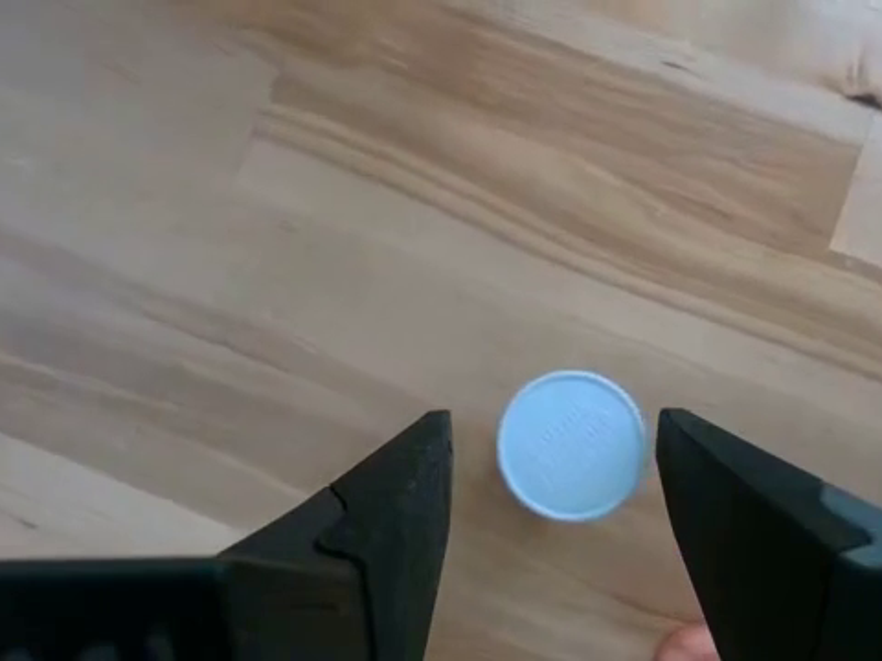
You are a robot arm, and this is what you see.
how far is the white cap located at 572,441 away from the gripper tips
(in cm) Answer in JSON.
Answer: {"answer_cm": 0.9}
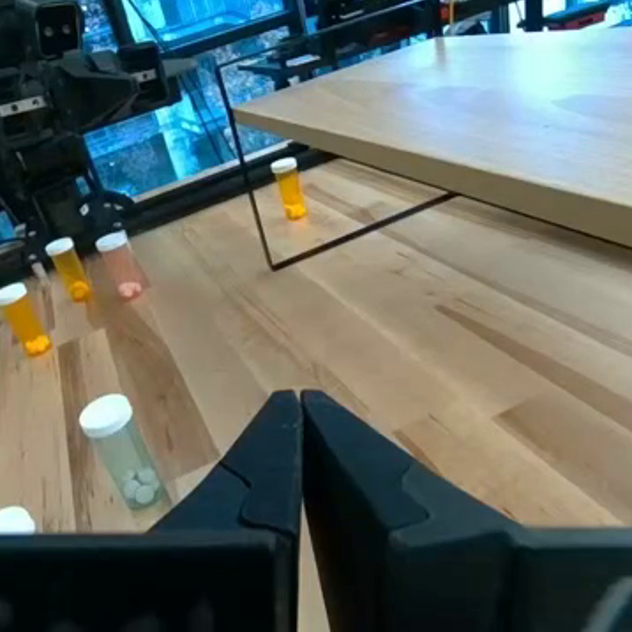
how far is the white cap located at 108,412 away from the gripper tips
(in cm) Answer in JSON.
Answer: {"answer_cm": 20.0}
